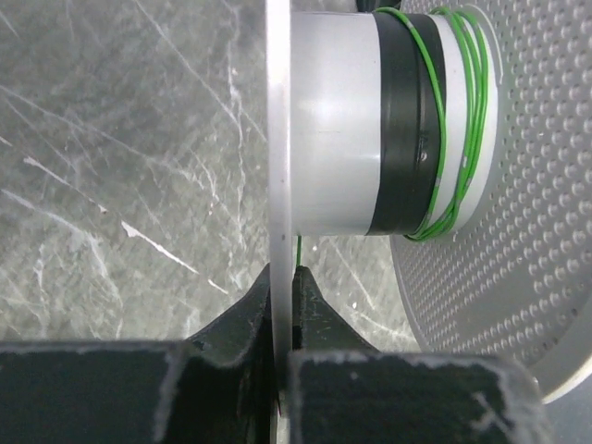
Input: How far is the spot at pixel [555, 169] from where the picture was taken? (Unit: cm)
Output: 9.6
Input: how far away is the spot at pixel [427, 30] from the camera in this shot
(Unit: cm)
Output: 11.9
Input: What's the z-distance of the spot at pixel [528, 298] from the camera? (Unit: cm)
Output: 10.4
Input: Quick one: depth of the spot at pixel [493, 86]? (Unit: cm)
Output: 11.5
